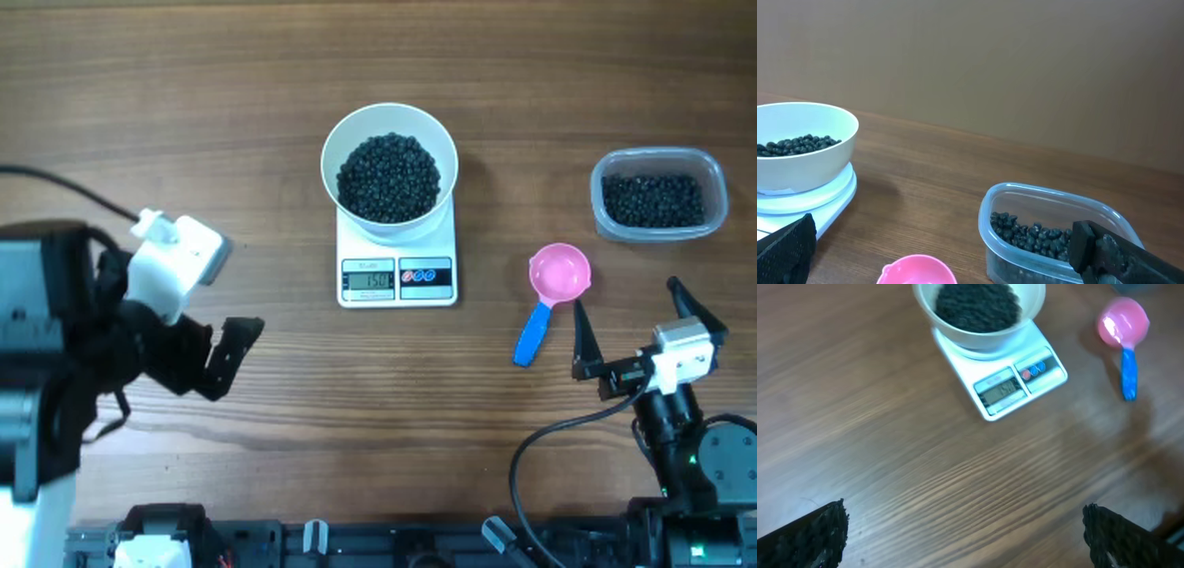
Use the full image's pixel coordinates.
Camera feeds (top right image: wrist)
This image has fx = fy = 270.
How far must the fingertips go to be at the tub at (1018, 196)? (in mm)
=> roughly 255 millimetres
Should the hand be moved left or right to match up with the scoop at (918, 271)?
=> That's left.
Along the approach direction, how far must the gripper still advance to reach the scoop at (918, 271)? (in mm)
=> The scoop at (918, 271): 103 millimetres.
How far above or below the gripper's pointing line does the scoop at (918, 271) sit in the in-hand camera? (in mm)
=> 150 millimetres down relative to the gripper axis.
